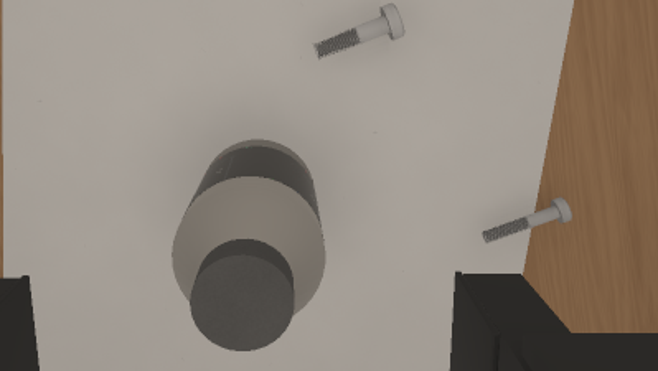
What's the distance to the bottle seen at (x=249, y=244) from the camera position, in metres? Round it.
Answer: About 0.18 meters.
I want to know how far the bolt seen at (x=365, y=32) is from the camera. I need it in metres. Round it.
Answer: About 0.25 meters.
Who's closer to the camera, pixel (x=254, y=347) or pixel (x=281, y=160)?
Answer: Pixel (x=254, y=347).
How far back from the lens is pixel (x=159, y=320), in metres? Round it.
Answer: About 0.30 meters.
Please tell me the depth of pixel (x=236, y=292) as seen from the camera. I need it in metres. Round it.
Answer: About 0.18 meters.
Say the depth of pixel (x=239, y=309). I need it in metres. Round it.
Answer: About 0.18 meters.
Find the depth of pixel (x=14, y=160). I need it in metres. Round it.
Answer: About 0.27 meters.
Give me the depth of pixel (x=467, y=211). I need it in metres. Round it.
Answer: About 0.29 meters.
